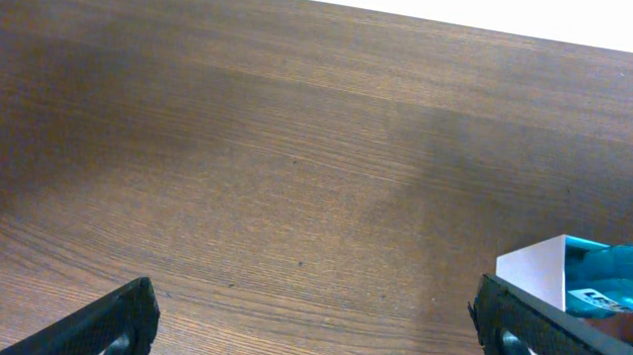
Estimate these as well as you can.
[INFO] the spot at x=268, y=304 distance from lens (cm): 29.9
[INFO] the spot at x=590, y=247 distance from viewpoint (cm): 22.7
[INFO] camera depth of the spot at x=396, y=125 (cm): 38.1
[INFO] farther from camera (the spot at x=331, y=308 vs the spot at x=182, y=26): spot at x=182, y=26
[INFO] depth at the spot at x=558, y=83 (cm): 40.9
[INFO] the spot at x=422, y=12 distance to camera (cm): 44.9
[INFO] 3D distance between the spot at x=268, y=304 and the spot at x=182, y=26 (cm): 38.3
